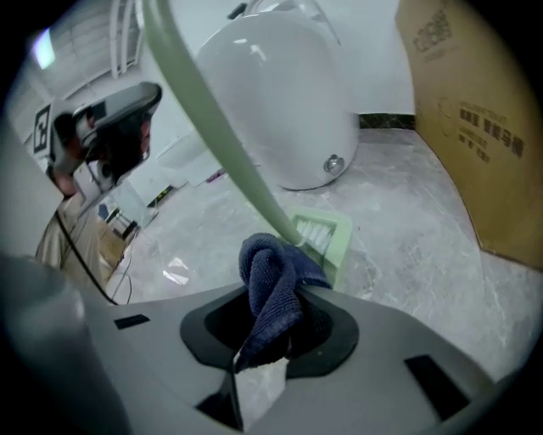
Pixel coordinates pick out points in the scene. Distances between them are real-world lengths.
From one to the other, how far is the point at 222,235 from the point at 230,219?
67mm

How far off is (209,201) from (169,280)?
41.5 centimetres

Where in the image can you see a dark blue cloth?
[271, 290]

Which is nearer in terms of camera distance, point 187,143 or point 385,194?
point 385,194

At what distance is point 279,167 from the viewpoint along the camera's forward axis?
0.343 m

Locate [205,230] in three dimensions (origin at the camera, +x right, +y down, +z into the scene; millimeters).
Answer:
(-242, 46, 430)

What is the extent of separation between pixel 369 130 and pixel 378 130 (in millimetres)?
56

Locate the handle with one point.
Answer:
[212,127]

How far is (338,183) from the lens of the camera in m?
0.338

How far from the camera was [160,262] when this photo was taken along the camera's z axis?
40.7 centimetres

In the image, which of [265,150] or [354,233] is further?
[265,150]

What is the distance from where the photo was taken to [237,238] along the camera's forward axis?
33.9 centimetres

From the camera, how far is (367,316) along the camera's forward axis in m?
0.044

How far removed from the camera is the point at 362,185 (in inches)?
11.71

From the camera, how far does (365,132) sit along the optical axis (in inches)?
21.68

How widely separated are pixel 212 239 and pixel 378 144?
2.508ft

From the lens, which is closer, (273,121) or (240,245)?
(273,121)

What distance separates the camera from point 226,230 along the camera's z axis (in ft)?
1.255

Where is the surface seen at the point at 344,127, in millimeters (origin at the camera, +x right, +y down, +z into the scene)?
(193, -243, 274)
